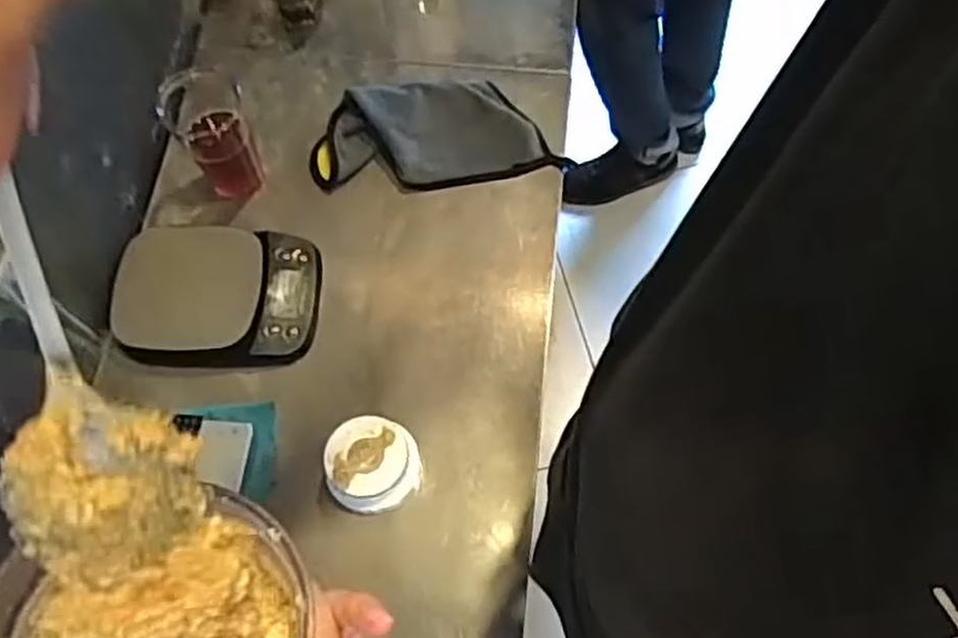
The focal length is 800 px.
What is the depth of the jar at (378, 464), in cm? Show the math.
Opposite edges: (322, 464), (422, 464)
Real span ≈ 9.3 cm
Span in the image = 422 - 322 = 100 px
Depth = focal length · real span / span in the image = 800 · 9.3 / 100 = 74.4 cm
